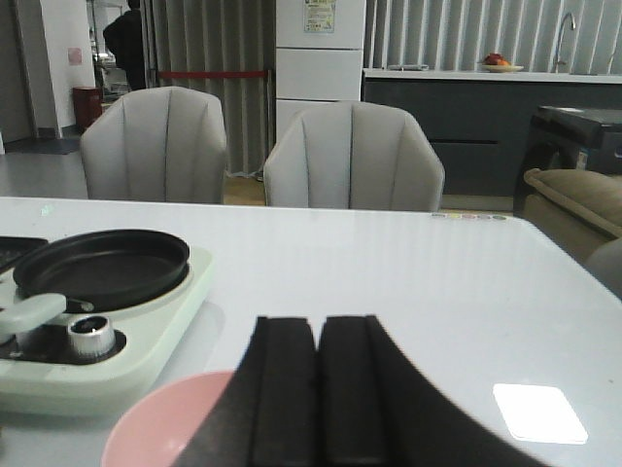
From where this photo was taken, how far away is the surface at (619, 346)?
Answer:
It's 50.9 cm away.
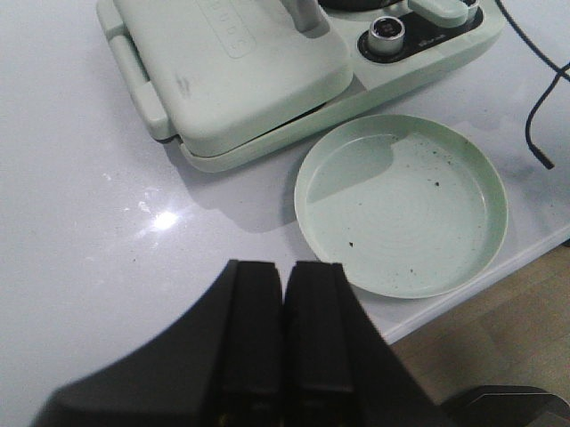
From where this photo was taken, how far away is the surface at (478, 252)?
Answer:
It's 37.3 cm away.
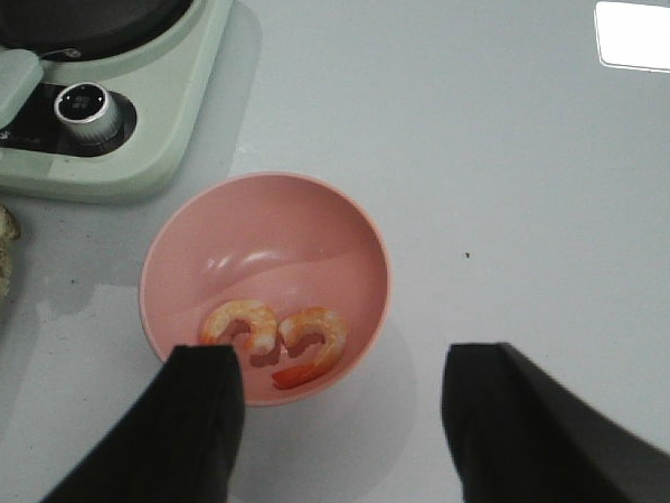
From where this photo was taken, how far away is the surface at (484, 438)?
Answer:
It's 8.8 cm away.
